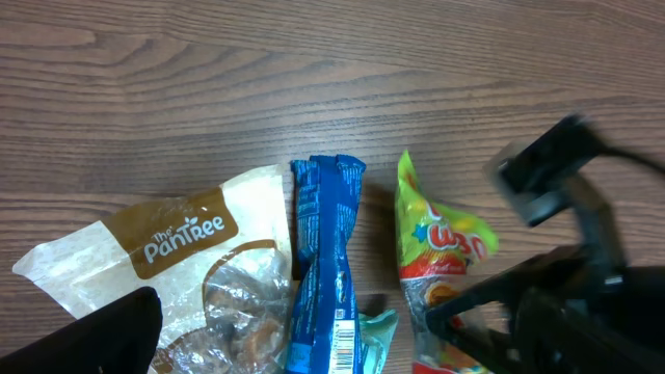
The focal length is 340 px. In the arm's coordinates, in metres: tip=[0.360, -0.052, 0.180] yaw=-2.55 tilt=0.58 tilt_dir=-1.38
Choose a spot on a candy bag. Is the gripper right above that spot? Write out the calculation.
Candy bag: at (447, 240)
Spot straight below the gripper: (278, 249)
Error right in the picture ≈ 0.111 m
Error up in the picture ≈ 0.009 m
Picture right, in the arm's axes = (cos(yaw), sin(yaw)) = (cos(-2.55), sin(-2.55)) = (-0.830, -0.558)
Picture up, in the arm's axes = (-sin(yaw), cos(yaw)) = (0.558, -0.830)
Move = error right × picture right + error up × picture up = 0.111 × (-0.830, -0.558) + 0.009 × (0.558, -0.830) = (-0.087, -0.069) m
New position = tip + move = (0.360, -0.052) + (-0.087, -0.069) = (0.273, -0.121) m
Length of the move = √((-0.087)² + (-0.069)²) = 0.111 m
Lined up (within 0.02 m)? 0.111 ≥ 0.02, so no
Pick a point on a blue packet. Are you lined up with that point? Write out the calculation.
Blue packet: at (324, 344)
Spot straight below the gripper: (278, 249)
Error right in the picture ≈ 0.026 m
Error up in the picture ≈ -0.056 m
Picture right, in the arm's axes = (cos(yaw), sin(yaw)) = (cos(-2.55), sin(-2.55)) = (-0.830, -0.558)
Picture up, in the arm's axes = (-sin(yaw), cos(yaw)) = (0.558, -0.830)
Move = error right × picture right + error up × picture up = 0.026 × (-0.830, -0.558) + (-0.056) × (0.558, -0.830) = (-0.053, 0.032) m
New position = tip + move = (0.360, -0.052) + (-0.053, 0.032) = (0.307, -0.020) m
Length of the move = √((-0.053)² + 0.032²) = 0.062 m
Lined up (within 0.02 m)? 0.062 ≥ 0.02, so no
